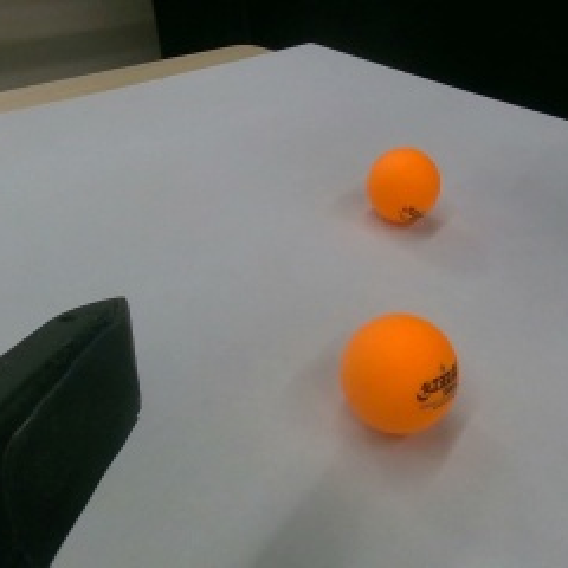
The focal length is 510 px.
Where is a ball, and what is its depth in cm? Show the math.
Position in the image: (398, 360)
Opposite edges: (399, 313), (399, 434)
Span in pixels = 434 − 313 = 121 px
True span ≈ 3.8 cm
Depth = focal length × true span / span in pixels = 510 × 3.8 / 121 = 16.0 cm
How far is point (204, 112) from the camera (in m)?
0.385
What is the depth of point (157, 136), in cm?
34.6
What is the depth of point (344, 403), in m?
0.186
